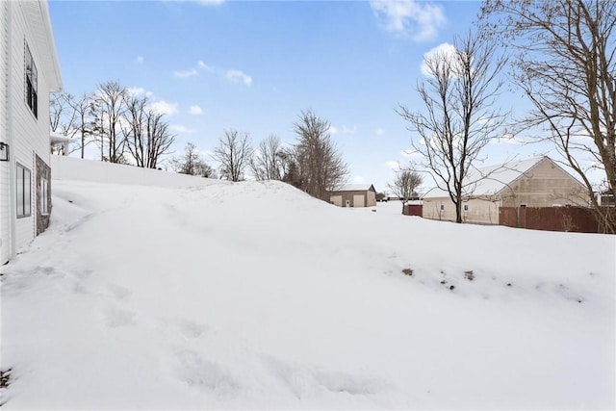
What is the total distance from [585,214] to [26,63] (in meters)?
16.5

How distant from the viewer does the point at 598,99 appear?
589cm

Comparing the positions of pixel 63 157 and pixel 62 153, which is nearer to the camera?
pixel 63 157

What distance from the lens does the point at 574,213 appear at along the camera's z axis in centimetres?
1036

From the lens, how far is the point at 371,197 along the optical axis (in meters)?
46.0

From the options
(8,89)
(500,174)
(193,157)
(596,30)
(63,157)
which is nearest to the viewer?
(8,89)

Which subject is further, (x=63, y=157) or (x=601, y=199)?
(x=63, y=157)

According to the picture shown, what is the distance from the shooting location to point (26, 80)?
600 cm

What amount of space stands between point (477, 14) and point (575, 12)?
74.4 inches

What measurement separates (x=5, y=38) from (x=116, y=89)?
30551mm

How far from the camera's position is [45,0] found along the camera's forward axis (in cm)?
573

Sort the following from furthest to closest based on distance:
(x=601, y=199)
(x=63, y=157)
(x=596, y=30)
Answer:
(x=63, y=157)
(x=601, y=199)
(x=596, y=30)

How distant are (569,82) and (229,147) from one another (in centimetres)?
3580

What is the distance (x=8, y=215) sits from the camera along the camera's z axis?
190 inches

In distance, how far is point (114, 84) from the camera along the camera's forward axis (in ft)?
96.8

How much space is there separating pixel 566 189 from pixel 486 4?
18.8m

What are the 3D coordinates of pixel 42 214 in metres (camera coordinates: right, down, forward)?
(-6.94, 0.23, 7.46)

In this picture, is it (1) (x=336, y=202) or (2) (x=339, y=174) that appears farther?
(1) (x=336, y=202)

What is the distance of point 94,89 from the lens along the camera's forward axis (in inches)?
1125

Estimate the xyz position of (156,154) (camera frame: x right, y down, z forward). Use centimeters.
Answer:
(-1719, -579, 3231)

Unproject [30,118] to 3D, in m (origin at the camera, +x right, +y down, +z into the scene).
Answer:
(-6.22, -1.94, 6.38)

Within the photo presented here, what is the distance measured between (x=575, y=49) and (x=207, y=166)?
39431 millimetres

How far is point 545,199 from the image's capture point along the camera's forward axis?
64.6ft
